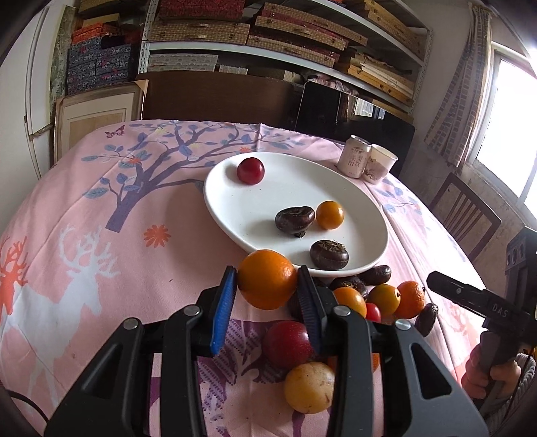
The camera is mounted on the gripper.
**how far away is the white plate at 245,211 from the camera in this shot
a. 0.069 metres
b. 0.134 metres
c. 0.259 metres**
c. 0.259 metres

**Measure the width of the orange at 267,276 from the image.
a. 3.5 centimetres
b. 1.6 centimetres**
a. 3.5 centimetres

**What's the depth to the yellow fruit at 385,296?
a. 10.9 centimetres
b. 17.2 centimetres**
b. 17.2 centimetres

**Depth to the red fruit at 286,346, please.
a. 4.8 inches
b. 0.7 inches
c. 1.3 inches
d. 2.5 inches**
a. 4.8 inches

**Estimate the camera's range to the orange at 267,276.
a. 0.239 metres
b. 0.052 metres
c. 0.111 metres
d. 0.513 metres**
c. 0.111 metres

